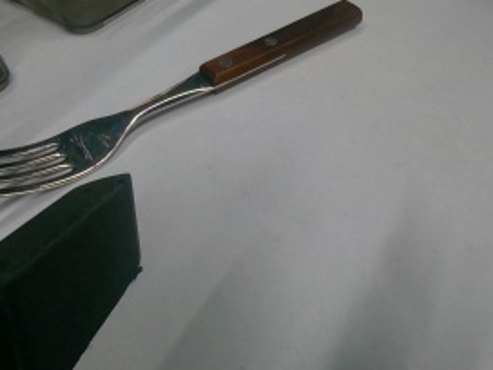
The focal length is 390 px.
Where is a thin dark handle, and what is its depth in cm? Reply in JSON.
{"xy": [299, 37], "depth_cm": 19.7}
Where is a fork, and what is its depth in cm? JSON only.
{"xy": [31, 167], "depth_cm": 14.4}
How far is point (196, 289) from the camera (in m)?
0.125
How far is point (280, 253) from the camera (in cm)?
13.5
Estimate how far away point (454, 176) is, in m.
0.166
